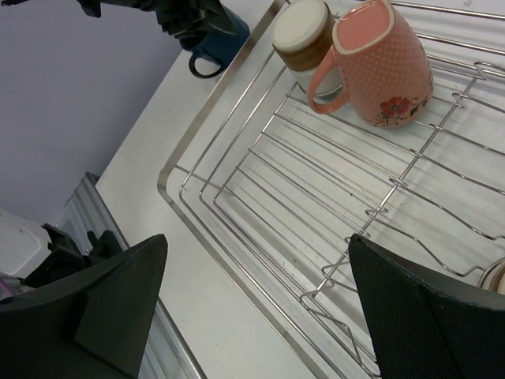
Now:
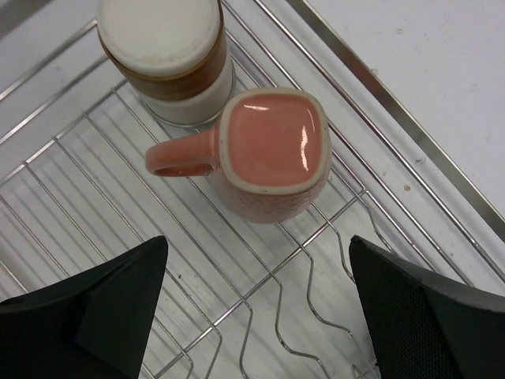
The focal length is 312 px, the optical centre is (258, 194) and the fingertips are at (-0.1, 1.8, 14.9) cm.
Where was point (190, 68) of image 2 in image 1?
[316, 35]
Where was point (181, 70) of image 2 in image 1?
[311, 38]
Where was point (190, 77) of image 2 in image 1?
[317, 43]
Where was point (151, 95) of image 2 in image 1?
[302, 66]
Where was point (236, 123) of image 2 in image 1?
[340, 29]
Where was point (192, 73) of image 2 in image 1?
[318, 39]
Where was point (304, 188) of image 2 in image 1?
[385, 35]
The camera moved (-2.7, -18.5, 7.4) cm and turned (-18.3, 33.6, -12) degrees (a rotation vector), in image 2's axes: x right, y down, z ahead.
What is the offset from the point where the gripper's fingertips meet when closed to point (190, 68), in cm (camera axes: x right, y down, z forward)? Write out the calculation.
Same point in image 1: (316, 35)
Lens distortion: small
With the camera's turn undone = (316, 35) rotated by (18.3, -33.6, 12) degrees = (172, -132)
Parallax in y = -132 - 68 = -200 px
Pixels from centre = -132 - 194 = -326 px
Depth = (focal length * move down - pixels from centre * move ahead) / parallax = (312 * (-18.5) - (-326) * 7.4) / (-200) = (-5772 - (-2412.4)) / (-200) = -3359.6 / (-200) = 16.8 cm
Right of the camera = (x - centre x) * depth / focal length = (190 - 258) * 16.8 / 312 = -3.7 cm
Down from the camera = (y - centre y) * depth / focal length = (68 - 194) * 16.8 / 312 = -6.8 cm
From the fingertips = (right, down, depth) - fingertips = (-3.7, -6.8, 16.8) - (-0.1, 1.8, 14.9) = (-3.6, -8.6, 1.9) cm
Is that point where the fingertips would close? no
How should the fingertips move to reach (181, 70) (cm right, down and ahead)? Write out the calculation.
Same point in image 1: (311, 38)
Lens distortion: small
With the camera's turn undone = (311, 38) rotated by (18.3, -33.6, 12) degrees = (165, -132)
Parallax in y = -132 - 70 = -202 px
Pixels from centre = -132 - 194 = -326 px
Depth = (focal length * move down - pixels from centre * move ahead) / parallax = (312 * (-18.5) - (-326) * 7.4) / (-202) = (-5772 - (-2412.4)) / (-202) = -3359.6 / (-202) = 16.6 cm
Right of the camera = (x - centre x) * depth / focal length = (181 - 258) * 16.6 / 312 = -4.1 cm
Down from the camera = (y - centre y) * depth / focal length = (70 - 194) * 16.6 / 312 = -6.6 cm
From the fingertips = (right, down, depth) - fingertips = (-4.1, -6.6, 16.6) - (-0.1, 1.8, 14.9) = (-4.0, -8.4, 1.7) cm
Is that point where the fingertips would close? no
